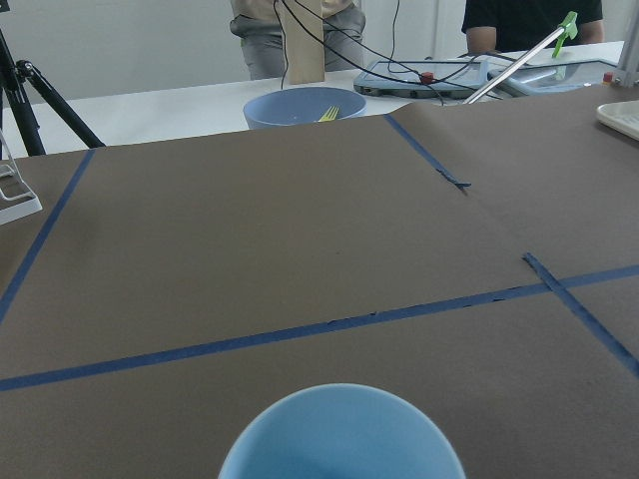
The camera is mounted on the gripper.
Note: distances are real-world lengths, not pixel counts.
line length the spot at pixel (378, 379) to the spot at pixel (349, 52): 136.9 cm
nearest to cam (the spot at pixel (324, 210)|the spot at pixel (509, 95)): the spot at pixel (324, 210)
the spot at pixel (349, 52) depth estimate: 146.2 cm
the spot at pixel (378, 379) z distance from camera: 27.5 cm
